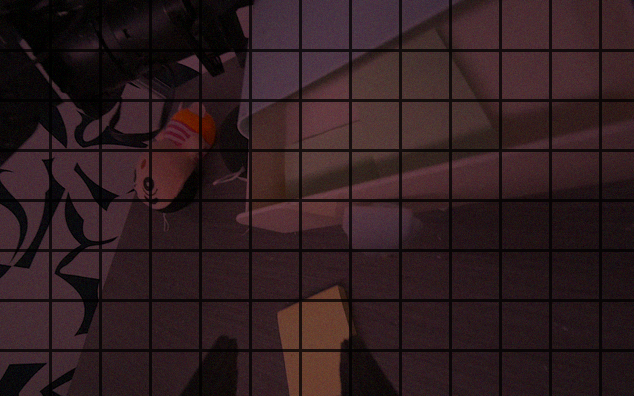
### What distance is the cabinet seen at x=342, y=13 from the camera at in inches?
I'd say 5.7 in.

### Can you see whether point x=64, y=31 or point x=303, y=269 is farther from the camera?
Point x=303, y=269, by depth.

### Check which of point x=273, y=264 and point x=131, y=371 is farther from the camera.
point x=131, y=371

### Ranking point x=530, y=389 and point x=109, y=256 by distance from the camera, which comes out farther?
Point x=109, y=256 is the farther one.

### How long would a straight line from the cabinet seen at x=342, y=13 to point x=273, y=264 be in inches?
Best guess: 10.5 in.

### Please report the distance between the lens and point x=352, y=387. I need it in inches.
It's about 2.9 in away.

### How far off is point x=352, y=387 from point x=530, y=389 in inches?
It comes to 7.1 in.

